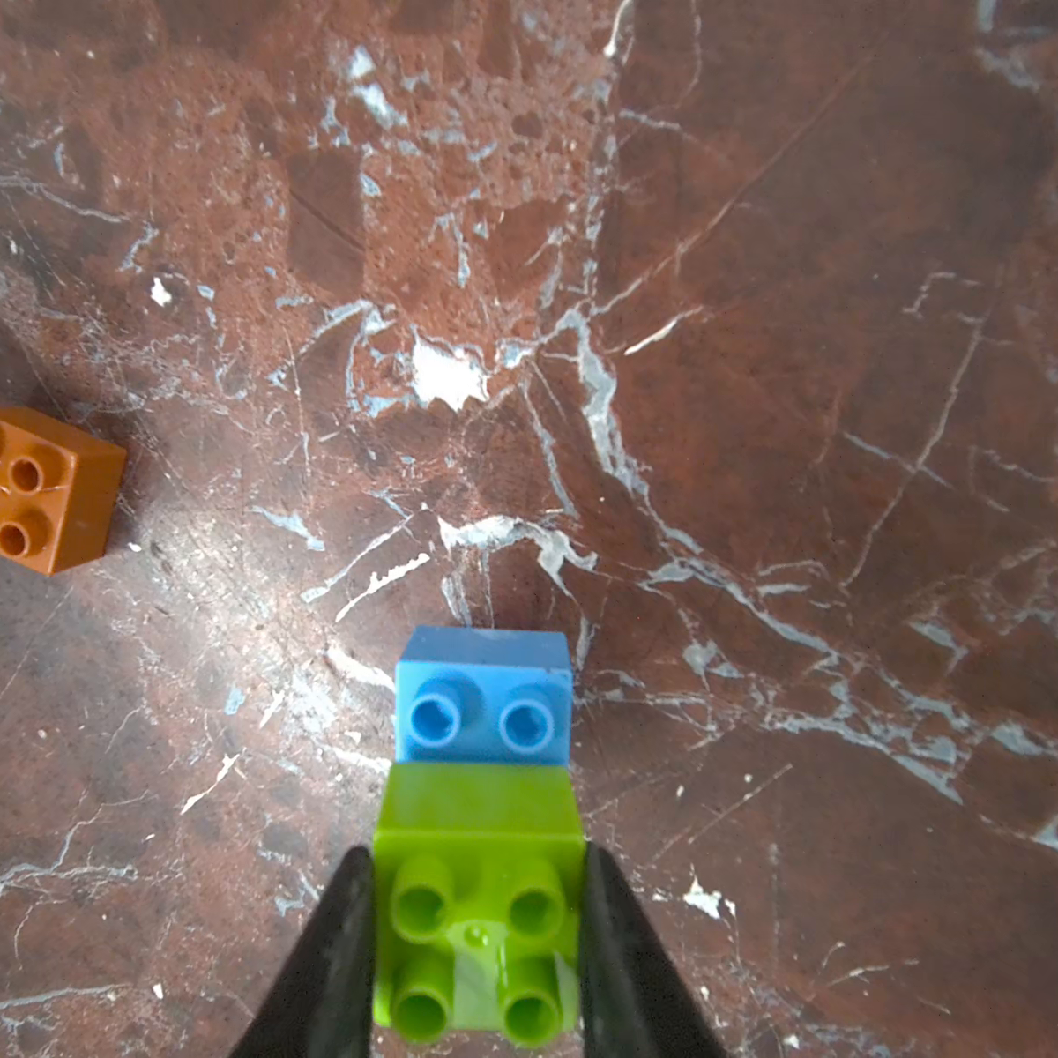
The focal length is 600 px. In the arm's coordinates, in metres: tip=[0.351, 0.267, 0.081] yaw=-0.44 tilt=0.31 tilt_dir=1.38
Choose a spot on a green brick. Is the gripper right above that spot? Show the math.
Green brick: at (477, 807)
Going straight down, the gripper lands at: (476, 873)
Error right in the image ~ 0.000 m
Error up in the image ~ 0.011 m
Image right, in the arm's axes = (cos(yaw), sin(yaw)) = (cos(-0.44), sin(-0.44)) = (0.905, -0.426)
Image up, in the arm's axes = (-sin(yaw), cos(yaw)) = (0.426, 0.905)
Move = error right * image right + error up * image up = 0.000 * (0.905, -0.426) + 0.011 * (0.426, 0.905) = (0.005, 0.010) m
Target = tip + move = (0.351, 0.267) + (0.005, 0.010) = (0.356, 0.277) m
Length of the move = sqrt(0.005**2 + 0.010**2) = 0.011 m
Lined up (within 0.02 m)? 0.011 < 0.02, so yes
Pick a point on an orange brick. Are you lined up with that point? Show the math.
Orange brick: at (32, 492)
Going straight down, the gripper lands at: (476, 873)
Error right in the image ~ -0.113 m
Error up in the image ~ 0.050 m
Image right, in the arm's axes = (cos(yaw), sin(yaw)) = (cos(-0.44), sin(-0.44)) = (0.905, -0.426)
Image up, in the arm's axes = (-sin(yaw), cos(yaw)) = (0.426, 0.905)
Move = error right * image right + error up * image up = -0.113 * (0.905, -0.426) + 0.050 * (0.426, 0.905) = (-0.081, 0.093) m
Target = tip + move = (0.351, 0.267) + (-0.081, 0.093) = (0.270, 0.360) m
Length of the move = sqrt((-0.081)**2 + 0.093**2) = 0.123 m
Lined up (within 0.02 m)? 0.123 >= 0.02, so no
